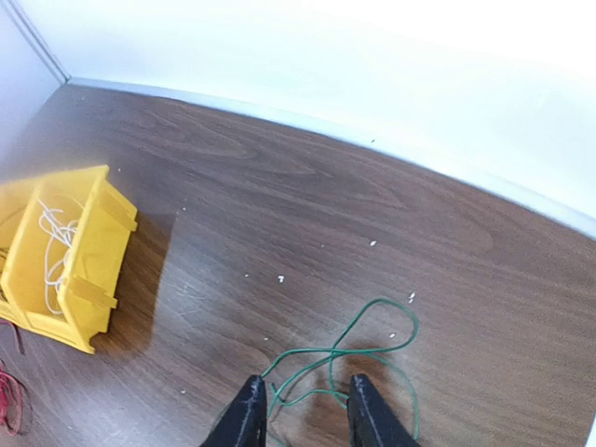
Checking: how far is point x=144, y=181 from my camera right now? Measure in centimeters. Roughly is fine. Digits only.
36

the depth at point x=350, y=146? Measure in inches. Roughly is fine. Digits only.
13

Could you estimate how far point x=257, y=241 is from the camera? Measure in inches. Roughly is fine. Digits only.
12

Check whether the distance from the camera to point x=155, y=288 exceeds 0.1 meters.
Yes.

